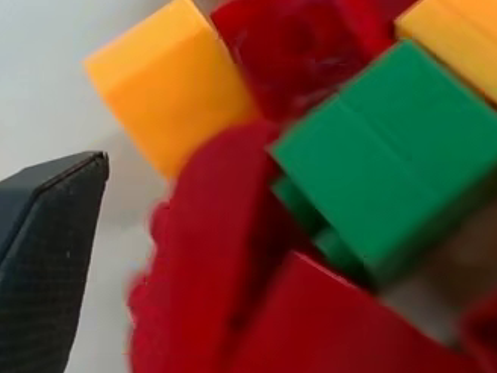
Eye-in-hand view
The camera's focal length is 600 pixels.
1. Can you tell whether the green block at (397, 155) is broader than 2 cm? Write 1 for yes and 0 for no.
1
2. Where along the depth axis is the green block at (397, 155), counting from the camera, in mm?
108 mm
